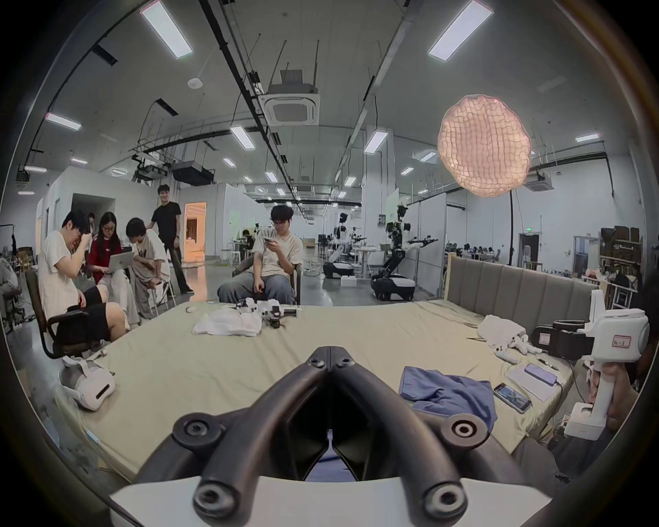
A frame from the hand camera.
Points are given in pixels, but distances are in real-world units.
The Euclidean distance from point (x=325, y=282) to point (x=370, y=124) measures 5.64 m.
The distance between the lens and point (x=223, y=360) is 0.58 m.
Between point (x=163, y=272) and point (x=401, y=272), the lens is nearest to point (x=163, y=272).
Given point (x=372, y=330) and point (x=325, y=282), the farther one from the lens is point (x=325, y=282).
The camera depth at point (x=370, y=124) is 5.56 m.
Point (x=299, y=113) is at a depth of 2.86 m.
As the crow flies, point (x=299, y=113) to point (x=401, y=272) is 4.13 m.
